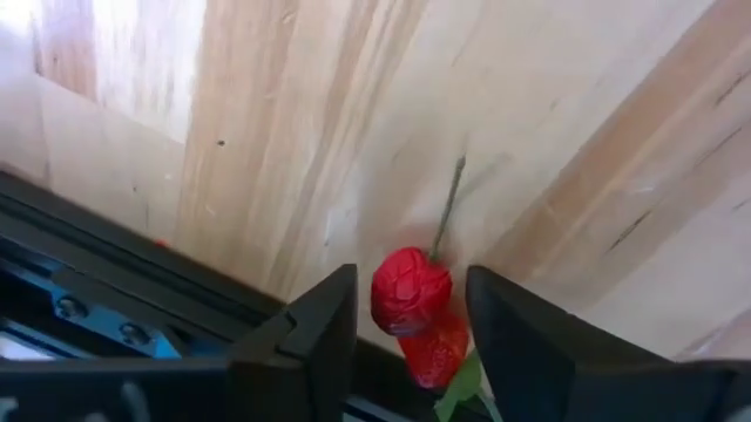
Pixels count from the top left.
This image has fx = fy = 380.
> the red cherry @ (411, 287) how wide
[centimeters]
about 2.3 cm
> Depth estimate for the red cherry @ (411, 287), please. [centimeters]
about 9.7 cm
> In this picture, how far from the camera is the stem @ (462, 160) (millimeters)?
about 91 mm
